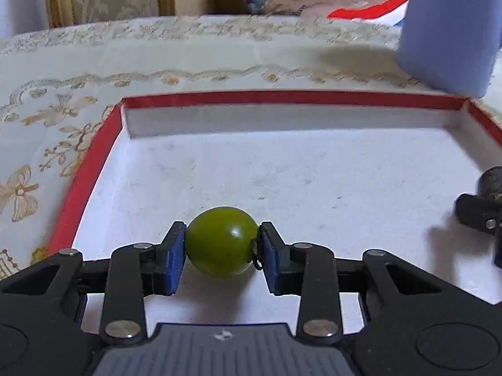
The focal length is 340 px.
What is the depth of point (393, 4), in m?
1.346
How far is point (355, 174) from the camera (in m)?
0.226
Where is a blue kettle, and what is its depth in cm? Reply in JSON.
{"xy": [454, 33], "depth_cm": 32.3}
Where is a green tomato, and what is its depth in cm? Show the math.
Location: (219, 236)
Endpoints: (212, 275), (227, 206)
Size in the image = √((227 - 212)² + (275 - 206)²) = 71 px
Real size ≈ 3.0 cm
Depth = focal length · real size / size in the image = 340 · 3.0 / 71 = 14.4 cm
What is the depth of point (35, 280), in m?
0.078
